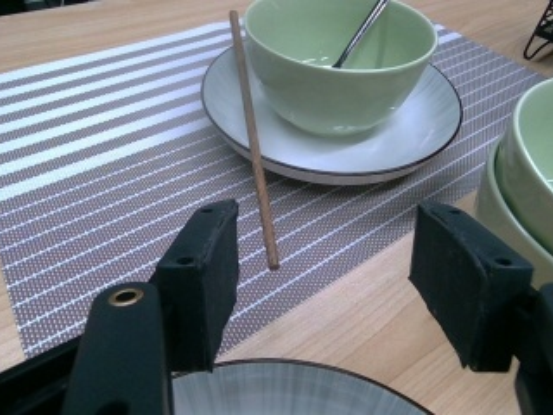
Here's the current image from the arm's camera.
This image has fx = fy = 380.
Q: For this photo, is the spot at pixel 144,153 or the spot at pixel 483,204 closer to the camera? Answer in a sentence.
A: Between the spot at pixel 483,204 and the spot at pixel 144,153, the nearer to the camera turns out to be the spot at pixel 483,204.
Q: Less than 0.23m from the camera: is that where the spot at pixel 298,367 is?
A: Yes.
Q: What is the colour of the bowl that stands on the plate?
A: Light green
Q: How far into the scene is the chopstick near 254,140, counting from the camera (meters)? A rough figure will do. Answer in a sentence.
A: Seen from the camera, the chopstick near 254,140 lies at a depth of 0.21m.
Q: Depth to the spot at pixel 512,147, please. In meters, please. A rough figure will do. Answer in a sentence.
A: From the viewpoint of this photo, the spot at pixel 512,147 is 0.15m away.
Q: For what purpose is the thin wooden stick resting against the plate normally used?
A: Picking up and eating food
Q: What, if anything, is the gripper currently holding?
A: Nothing
